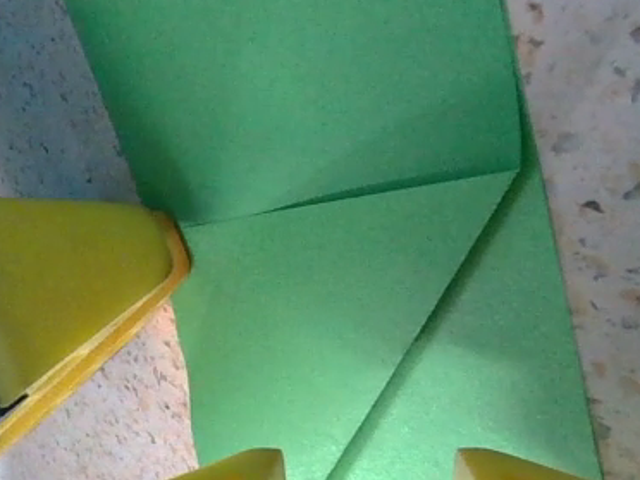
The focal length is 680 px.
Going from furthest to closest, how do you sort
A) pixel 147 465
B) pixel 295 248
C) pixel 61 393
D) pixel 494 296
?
pixel 147 465 → pixel 61 393 → pixel 295 248 → pixel 494 296

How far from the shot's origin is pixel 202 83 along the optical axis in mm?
124

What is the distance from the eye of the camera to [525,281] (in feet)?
0.292

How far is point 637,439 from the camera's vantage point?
85 millimetres

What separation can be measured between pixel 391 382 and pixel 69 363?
0.055 m

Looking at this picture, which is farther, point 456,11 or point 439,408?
point 439,408

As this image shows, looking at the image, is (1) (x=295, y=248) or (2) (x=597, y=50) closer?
(2) (x=597, y=50)

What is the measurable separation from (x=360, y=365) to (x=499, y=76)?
0.058 m

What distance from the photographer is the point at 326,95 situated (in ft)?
0.340

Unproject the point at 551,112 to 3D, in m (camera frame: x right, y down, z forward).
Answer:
(0.028, -0.015, 0.079)

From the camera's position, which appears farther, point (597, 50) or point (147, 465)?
point (147, 465)

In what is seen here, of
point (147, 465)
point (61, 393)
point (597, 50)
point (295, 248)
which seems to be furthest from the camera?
point (147, 465)

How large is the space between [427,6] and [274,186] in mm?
45

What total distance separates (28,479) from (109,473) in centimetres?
10.0

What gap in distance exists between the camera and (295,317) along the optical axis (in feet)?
0.418

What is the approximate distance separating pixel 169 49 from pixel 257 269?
0.045 meters

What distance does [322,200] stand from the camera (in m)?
0.112

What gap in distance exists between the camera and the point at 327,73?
0.334 feet

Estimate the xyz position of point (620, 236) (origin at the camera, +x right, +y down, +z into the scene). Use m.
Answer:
(0.036, 0.000, 0.078)

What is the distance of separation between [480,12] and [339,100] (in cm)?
2.8

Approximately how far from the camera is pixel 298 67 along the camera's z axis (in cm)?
10.6

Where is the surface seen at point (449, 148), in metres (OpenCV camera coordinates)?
(0.018, -0.012, 0.091)

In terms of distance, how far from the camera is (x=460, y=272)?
0.317 feet
